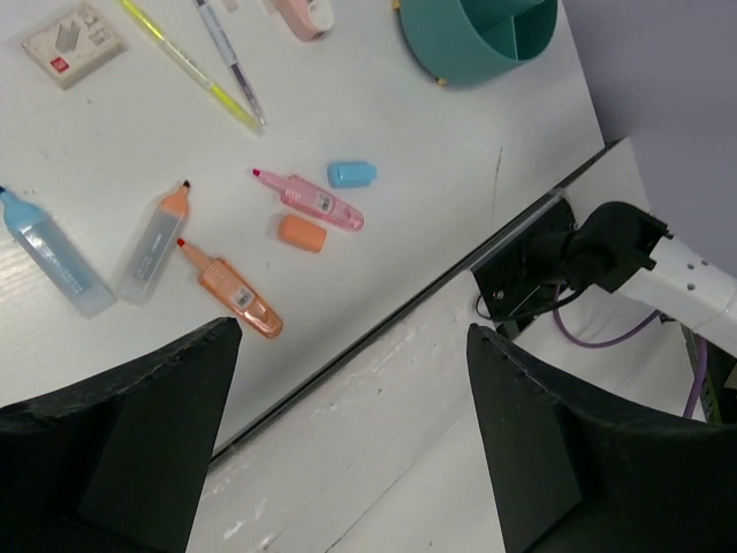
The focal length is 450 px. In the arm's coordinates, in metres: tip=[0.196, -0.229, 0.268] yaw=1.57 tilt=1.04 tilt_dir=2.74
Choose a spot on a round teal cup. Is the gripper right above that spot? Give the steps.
Round teal cup: at (466, 40)
Spot straight below the gripper: (188, 309)
Gap right in the picture ≈ 0.216 m
Gap up in the picture ≈ 0.245 m
Picture right, in the arm's axes = (cos(yaw), sin(yaw)) = (cos(1.57), sin(1.57)) = (0.001, 1.000)
Picture up, in the arm's axes = (-sin(yaw), cos(yaw)) = (-1.000, 0.001)
Move = gap right * picture right + gap up * picture up = 0.216 * (0.001, 1.000) + 0.245 * (-1.000, 0.001) = (-0.245, 0.216) m
Target = tip + move = (0.196, -0.229) + (-0.245, 0.216) = (-0.049, -0.013) m
Distance to move = sqrt((-0.245)^2 + 0.216^2) = 0.327 m
Lined up (within 0.02 m)? 0.327 >= 0.02, so no
